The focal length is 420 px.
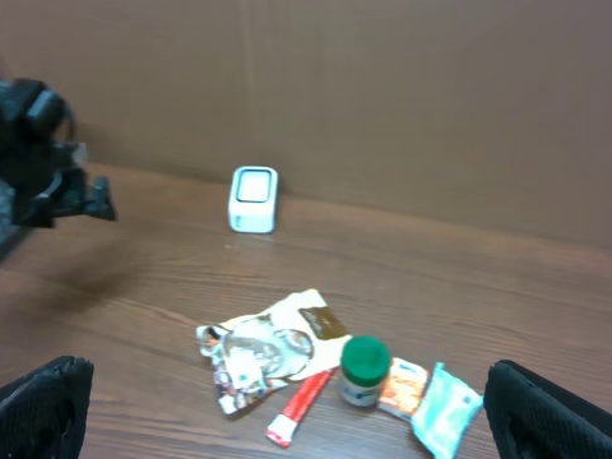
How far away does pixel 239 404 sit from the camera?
567mm

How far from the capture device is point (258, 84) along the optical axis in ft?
2.690

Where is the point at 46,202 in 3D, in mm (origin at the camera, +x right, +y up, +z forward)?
(-358, 38, 553)

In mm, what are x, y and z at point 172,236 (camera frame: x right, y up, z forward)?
(-280, -15, 857)

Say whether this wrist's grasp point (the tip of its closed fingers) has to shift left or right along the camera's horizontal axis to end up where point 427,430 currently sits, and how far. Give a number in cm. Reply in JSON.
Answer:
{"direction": "right", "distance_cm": 16.1}

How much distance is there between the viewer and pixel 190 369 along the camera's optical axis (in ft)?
2.078

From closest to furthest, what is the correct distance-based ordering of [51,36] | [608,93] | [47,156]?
[47,156], [608,93], [51,36]

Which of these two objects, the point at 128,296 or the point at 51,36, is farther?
the point at 51,36

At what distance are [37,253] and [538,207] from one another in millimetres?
1002

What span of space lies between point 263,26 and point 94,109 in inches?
20.21

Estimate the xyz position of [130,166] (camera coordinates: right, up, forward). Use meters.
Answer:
(-0.458, 0.165, 1.060)

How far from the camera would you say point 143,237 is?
2.801ft

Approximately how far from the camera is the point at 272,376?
605 millimetres

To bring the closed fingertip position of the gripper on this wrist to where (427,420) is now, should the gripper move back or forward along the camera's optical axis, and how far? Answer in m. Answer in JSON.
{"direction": "forward", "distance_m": 0.455}

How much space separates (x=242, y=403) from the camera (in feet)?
1.865

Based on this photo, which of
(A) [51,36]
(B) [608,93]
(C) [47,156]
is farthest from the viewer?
(A) [51,36]

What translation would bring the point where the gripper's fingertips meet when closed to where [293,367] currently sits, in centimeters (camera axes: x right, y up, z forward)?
(-1.5, -17.3, 52.7)

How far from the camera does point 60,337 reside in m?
0.672

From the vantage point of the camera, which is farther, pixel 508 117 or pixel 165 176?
pixel 165 176

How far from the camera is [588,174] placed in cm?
74.8

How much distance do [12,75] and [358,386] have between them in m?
1.102

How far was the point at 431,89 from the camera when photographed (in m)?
0.730

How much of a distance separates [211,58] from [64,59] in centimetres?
38.8

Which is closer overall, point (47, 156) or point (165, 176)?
point (47, 156)

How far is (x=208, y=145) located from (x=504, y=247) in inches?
26.48

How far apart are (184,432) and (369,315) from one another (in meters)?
0.339

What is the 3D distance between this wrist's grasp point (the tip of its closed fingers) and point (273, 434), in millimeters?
523
